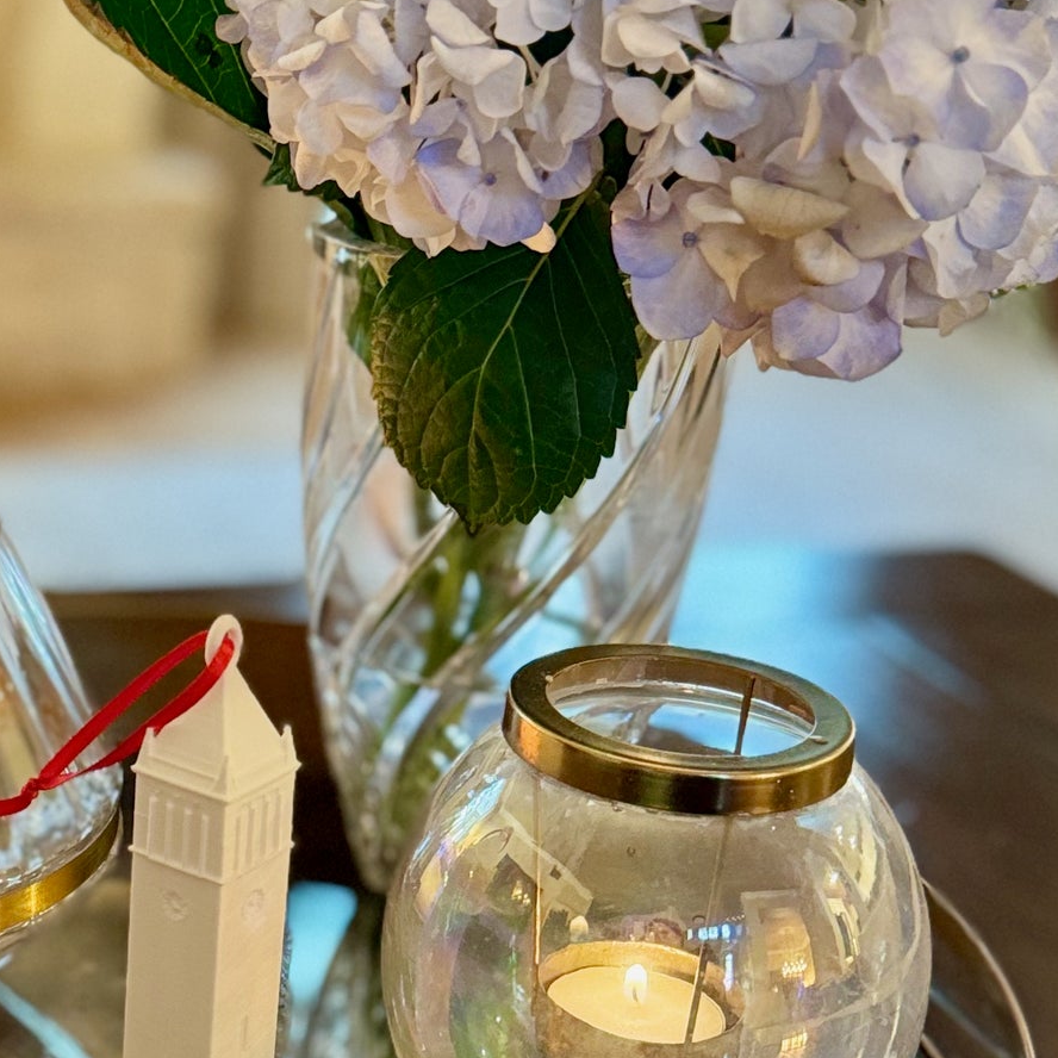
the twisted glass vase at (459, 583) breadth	0.101m.
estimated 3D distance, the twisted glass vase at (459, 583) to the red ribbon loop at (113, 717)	0.142m.
